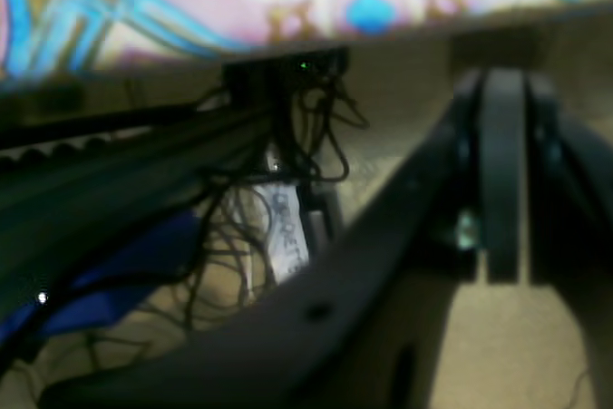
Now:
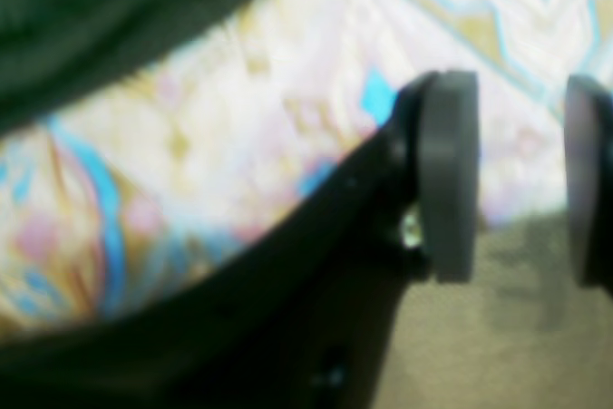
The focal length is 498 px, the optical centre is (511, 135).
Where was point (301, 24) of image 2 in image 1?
out of view
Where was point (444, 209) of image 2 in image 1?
on the gripper
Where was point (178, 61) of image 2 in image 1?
out of view
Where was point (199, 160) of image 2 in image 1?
out of view
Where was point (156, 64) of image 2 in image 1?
out of view
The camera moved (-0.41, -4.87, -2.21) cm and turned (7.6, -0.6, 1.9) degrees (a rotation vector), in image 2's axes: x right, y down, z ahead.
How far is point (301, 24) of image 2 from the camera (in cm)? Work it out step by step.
Match in image 1: out of view, so can't triangulate
Depth ≈ 15.9 cm
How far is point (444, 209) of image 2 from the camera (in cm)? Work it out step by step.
Match in image 1: it moves with the camera, so can't triangulate
Depth ≈ 9.1 cm
